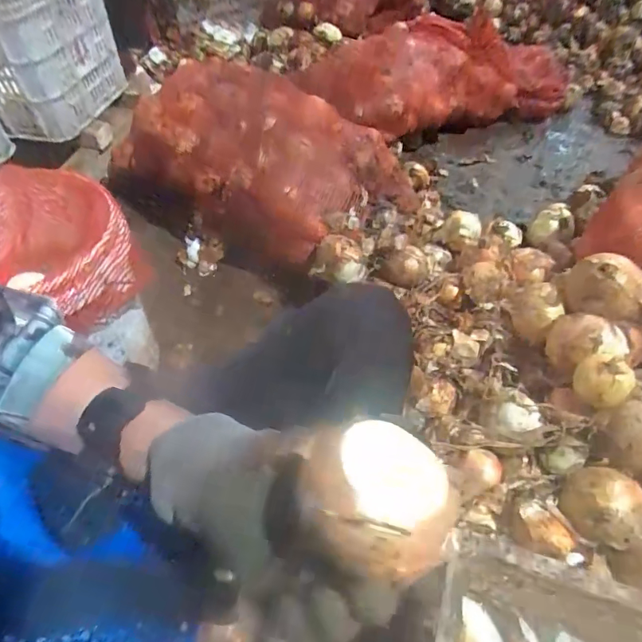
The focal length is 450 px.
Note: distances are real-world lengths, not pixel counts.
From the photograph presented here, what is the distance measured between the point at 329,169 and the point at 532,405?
57.5cm

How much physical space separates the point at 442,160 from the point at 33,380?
1.263m

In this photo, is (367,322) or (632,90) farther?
(632,90)

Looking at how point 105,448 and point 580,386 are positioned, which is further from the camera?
point 580,386

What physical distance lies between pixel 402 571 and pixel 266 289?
2.673ft

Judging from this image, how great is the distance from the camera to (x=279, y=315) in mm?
950

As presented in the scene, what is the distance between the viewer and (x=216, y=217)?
100.6 centimetres

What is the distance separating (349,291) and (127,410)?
0.670m

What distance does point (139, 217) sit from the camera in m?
1.070

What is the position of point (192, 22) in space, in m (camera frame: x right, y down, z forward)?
(-0.413, -0.959, 1.472)

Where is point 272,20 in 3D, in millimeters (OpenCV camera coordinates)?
(-164, -1025, 1562)

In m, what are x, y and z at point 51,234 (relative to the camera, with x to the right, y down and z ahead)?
(-0.437, -0.140, 0.735)

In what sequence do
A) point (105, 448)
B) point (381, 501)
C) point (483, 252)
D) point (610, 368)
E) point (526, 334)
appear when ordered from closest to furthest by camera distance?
point (381, 501) < point (105, 448) < point (610, 368) < point (526, 334) < point (483, 252)

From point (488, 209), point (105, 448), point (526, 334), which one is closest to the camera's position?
point (105, 448)

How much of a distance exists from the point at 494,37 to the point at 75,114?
1131 millimetres

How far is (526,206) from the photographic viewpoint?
1.153 metres

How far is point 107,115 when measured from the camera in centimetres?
121.5

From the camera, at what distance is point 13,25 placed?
3.013ft

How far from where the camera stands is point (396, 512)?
19.7 cm

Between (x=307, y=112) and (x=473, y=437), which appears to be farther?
(x=307, y=112)

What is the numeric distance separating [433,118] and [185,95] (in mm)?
658

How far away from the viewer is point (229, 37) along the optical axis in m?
1.450

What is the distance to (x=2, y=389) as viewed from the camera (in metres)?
0.289
